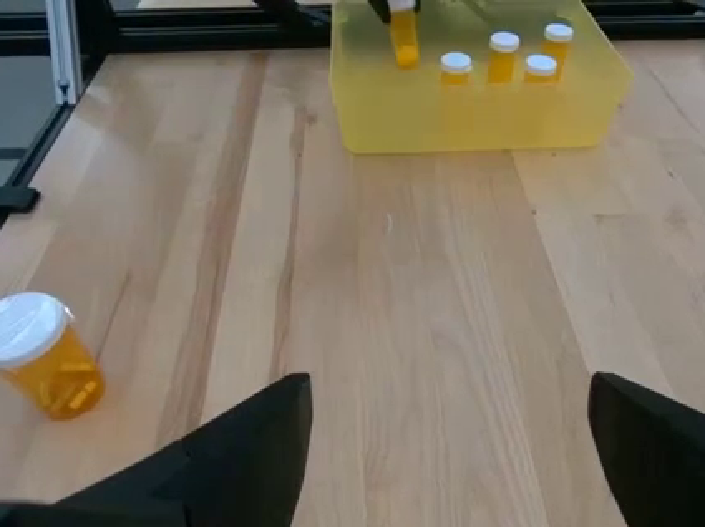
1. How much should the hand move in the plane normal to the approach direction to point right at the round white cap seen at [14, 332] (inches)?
left by 8.1in, down by 2.1in
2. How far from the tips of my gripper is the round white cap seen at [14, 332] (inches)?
10.2in
